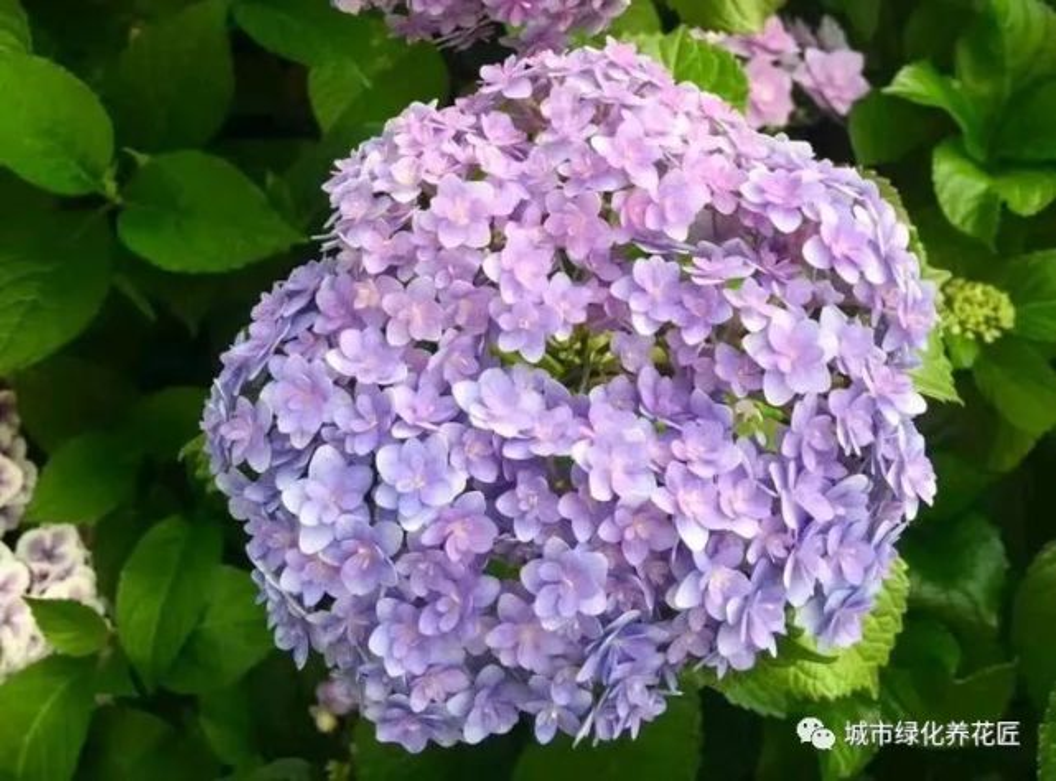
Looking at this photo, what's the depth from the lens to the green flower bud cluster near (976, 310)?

roughly 67.2 centimetres

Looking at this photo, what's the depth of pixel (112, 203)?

roughly 63.4 centimetres

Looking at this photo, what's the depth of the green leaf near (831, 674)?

roughly 59.2 centimetres

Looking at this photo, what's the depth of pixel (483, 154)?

roughly 50.8 centimetres

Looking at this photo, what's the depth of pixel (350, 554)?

roughly 48.5 centimetres

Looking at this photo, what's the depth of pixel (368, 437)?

roughly 48.4 centimetres

